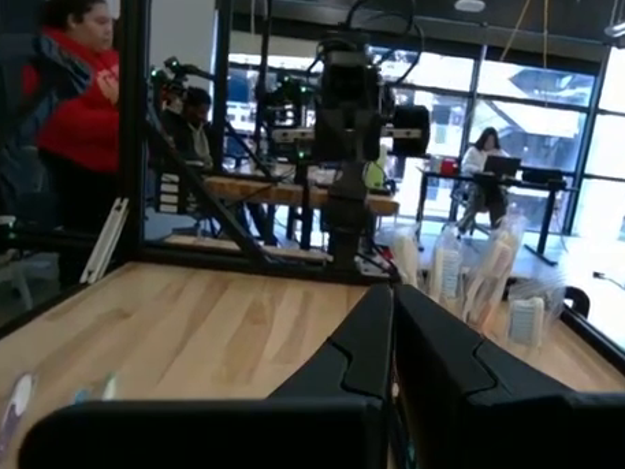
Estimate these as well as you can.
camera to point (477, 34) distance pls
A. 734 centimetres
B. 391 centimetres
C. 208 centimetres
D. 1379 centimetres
B
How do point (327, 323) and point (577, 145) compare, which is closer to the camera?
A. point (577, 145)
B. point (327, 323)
B
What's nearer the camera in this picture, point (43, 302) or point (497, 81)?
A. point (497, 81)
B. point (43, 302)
B
